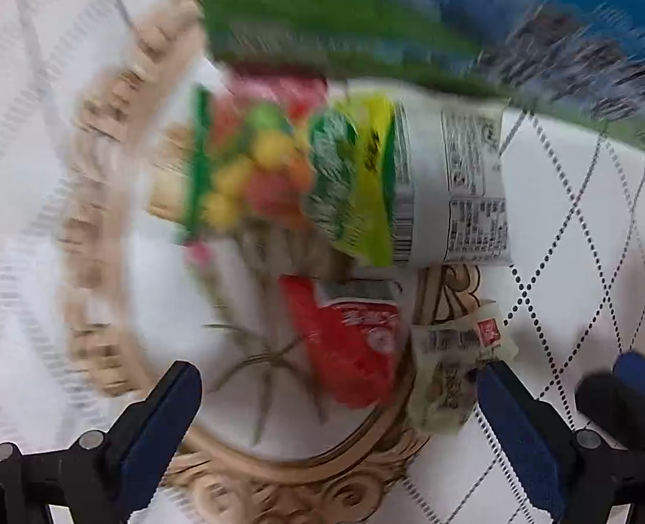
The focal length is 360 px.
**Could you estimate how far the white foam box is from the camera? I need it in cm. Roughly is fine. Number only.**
no white foam box in view

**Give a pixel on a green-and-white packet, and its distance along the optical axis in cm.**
(402, 180), 14 cm

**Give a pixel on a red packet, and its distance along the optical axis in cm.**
(348, 338), 14 cm

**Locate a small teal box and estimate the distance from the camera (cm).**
no small teal box in this image

